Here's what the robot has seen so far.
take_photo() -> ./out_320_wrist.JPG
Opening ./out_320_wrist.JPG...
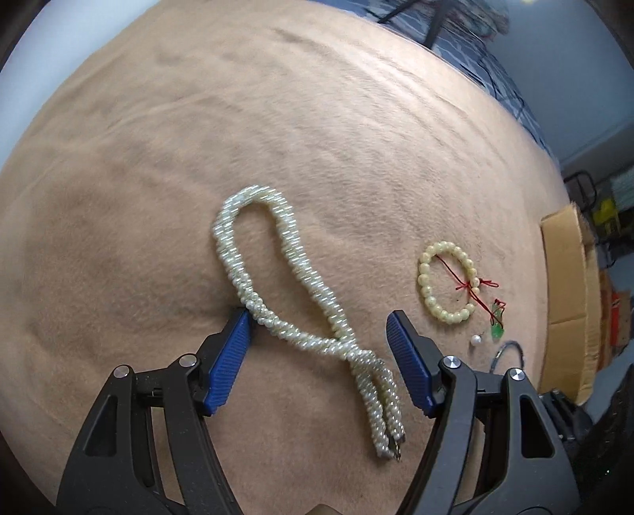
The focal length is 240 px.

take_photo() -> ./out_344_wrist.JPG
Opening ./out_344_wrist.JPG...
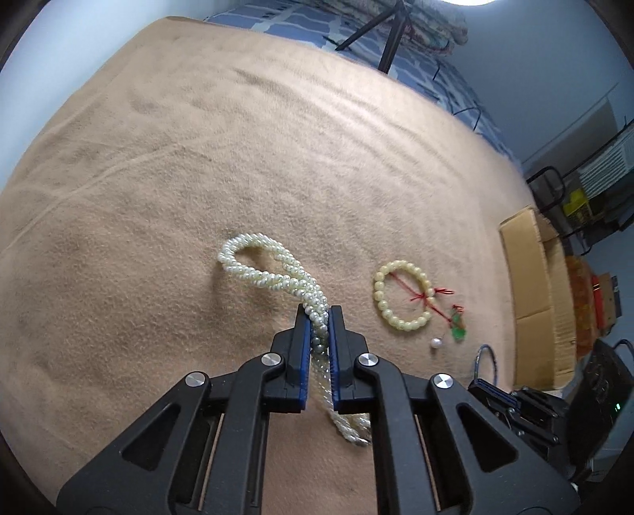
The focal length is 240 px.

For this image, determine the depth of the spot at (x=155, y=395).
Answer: 101 mm.
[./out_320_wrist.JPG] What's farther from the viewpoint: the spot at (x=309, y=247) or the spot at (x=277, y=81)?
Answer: The spot at (x=277, y=81).
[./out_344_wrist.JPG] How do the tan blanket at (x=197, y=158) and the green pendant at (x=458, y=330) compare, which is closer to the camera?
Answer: The tan blanket.
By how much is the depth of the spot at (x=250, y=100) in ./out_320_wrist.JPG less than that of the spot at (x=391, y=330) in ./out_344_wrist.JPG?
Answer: 24 mm.
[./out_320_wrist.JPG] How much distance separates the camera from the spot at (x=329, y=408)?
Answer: 110 mm.
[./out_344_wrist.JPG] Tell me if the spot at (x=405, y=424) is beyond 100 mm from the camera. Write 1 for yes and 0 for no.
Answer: 0
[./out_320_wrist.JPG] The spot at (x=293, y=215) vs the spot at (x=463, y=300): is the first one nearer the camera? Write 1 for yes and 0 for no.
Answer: 1
